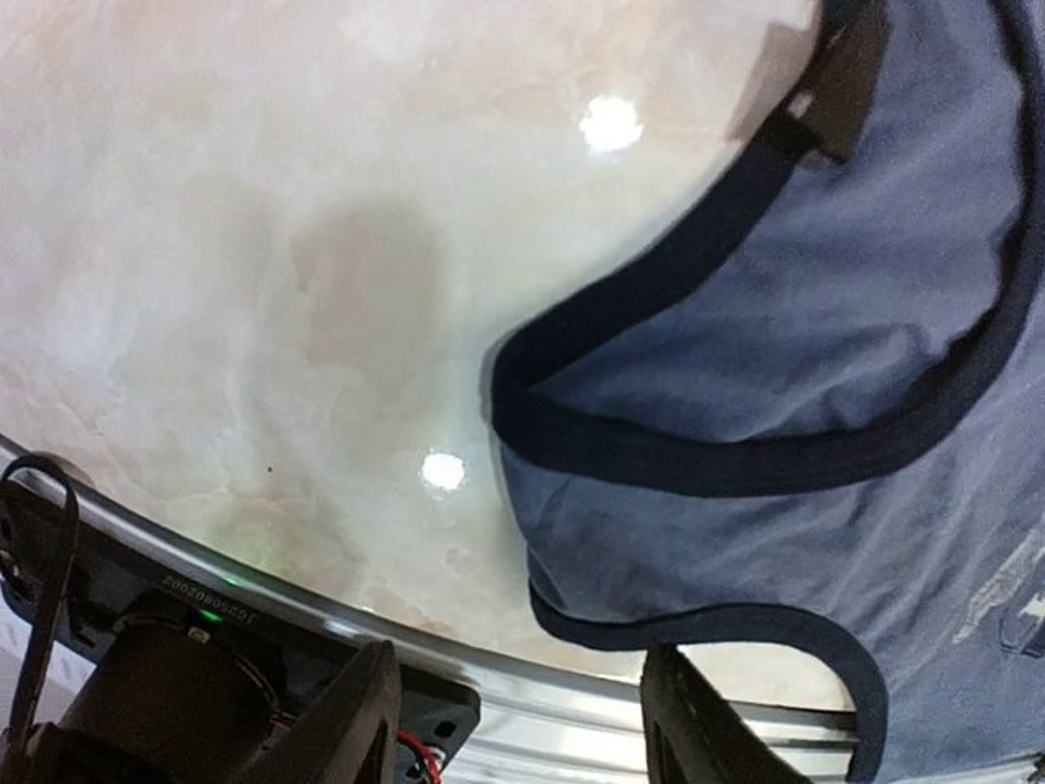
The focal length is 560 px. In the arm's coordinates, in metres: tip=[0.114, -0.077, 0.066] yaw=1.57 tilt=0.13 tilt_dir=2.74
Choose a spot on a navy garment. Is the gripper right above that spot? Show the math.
Navy garment: at (771, 433)
Spot straight below the gripper: (509, 508)
Offset right in the image: about 0.073 m
Offset up in the image: about 0.020 m
Image right, in the arm's axes = (cos(yaw), sin(yaw)) = (cos(1.57), sin(1.57)) = (0.001, 1.000)
Image up, in the arm's axes = (-sin(yaw), cos(yaw)) = (-1.000, 0.001)
Move = offset right * image right + offset up * image up = 0.073 * (0.001, 1.000) + 0.020 * (-1.000, 0.001) = (-0.020, 0.073) m
Goal = tip + move = (0.114, -0.077) + (-0.020, 0.073) = (0.094, -0.004) m
Distance to move = sqrt((-0.020)^2 + 0.073^2) = 0.076 m
Lined up (within 0.02 m)? 0.076 >= 0.02, so no
